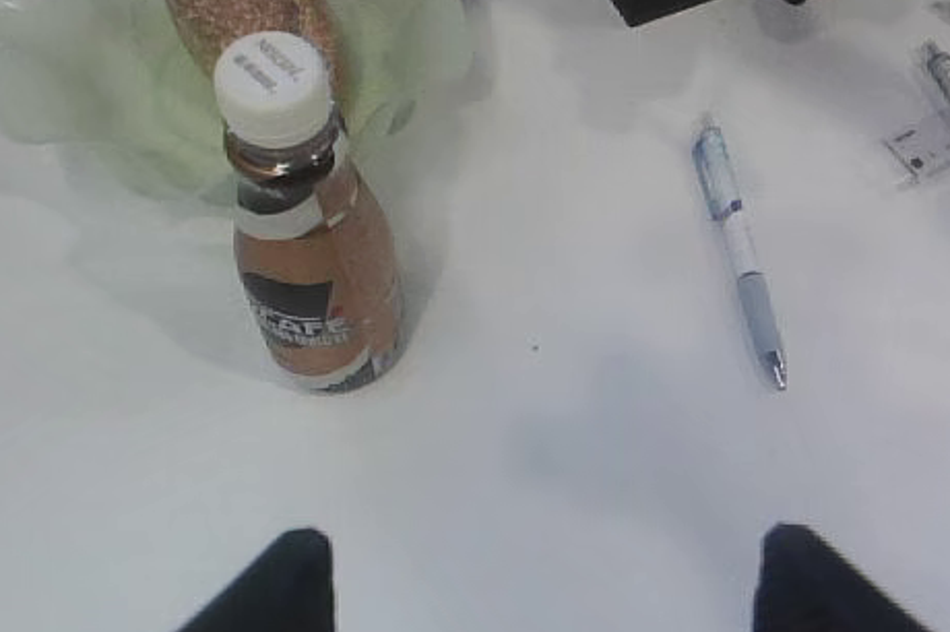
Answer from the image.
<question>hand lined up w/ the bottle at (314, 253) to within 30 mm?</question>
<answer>Nope</answer>
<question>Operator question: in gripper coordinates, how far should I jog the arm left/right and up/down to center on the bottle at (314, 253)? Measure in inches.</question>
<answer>Left: 2.9 in and down: 1.0 in</answer>
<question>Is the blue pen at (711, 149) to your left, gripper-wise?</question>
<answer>Nope</answer>
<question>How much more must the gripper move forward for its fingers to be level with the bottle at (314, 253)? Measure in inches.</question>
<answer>8.9 in</answer>
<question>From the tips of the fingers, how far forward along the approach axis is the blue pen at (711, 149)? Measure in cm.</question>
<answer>37.9 cm</answer>
